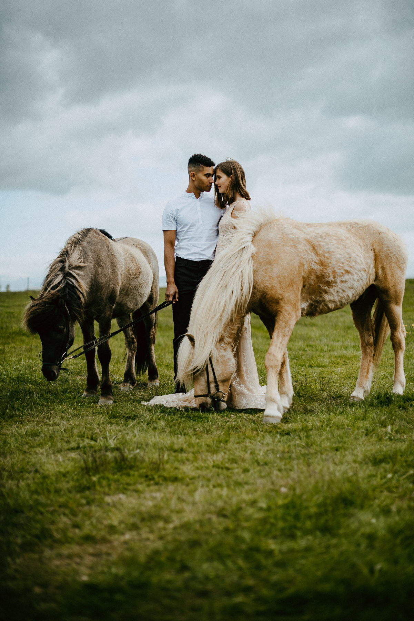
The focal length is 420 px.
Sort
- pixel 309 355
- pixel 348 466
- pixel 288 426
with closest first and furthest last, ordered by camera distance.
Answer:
pixel 348 466 → pixel 288 426 → pixel 309 355

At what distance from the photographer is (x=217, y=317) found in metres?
4.04

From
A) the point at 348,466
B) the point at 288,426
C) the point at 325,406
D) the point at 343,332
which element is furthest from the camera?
the point at 343,332

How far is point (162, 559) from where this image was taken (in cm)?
179

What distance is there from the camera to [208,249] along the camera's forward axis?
503 cm

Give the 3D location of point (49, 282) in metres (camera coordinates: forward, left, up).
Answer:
(4.66, 1.77, 0.31)

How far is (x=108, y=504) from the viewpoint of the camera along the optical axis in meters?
2.34

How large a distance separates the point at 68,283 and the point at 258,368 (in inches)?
152

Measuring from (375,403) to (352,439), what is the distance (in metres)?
1.25

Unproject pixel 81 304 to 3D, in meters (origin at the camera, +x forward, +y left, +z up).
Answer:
(4.70, 1.41, 0.06)

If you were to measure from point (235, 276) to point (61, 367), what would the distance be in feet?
7.72

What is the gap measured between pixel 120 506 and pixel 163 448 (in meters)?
0.92

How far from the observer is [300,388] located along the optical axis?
17.7ft

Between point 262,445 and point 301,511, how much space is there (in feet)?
3.81

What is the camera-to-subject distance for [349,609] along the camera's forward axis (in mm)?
1484

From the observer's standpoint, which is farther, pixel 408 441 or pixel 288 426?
pixel 288 426

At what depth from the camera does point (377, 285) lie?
488 centimetres

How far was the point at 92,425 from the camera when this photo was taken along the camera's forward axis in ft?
13.1

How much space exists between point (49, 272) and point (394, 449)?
389cm

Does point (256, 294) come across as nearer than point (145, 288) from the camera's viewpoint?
Yes

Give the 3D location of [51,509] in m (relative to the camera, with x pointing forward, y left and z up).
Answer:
(2.29, 0.85, -1.09)

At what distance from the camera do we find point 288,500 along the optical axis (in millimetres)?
2221

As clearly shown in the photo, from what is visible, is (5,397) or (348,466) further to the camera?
(5,397)
